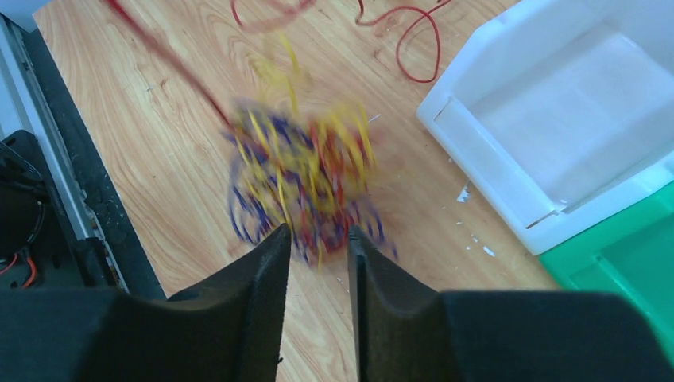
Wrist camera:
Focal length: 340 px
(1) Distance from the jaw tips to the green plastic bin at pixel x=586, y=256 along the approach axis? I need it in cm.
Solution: 0.7 centimetres
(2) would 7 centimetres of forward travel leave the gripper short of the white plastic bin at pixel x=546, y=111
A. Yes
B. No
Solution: A
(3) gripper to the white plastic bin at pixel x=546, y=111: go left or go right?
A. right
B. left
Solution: A
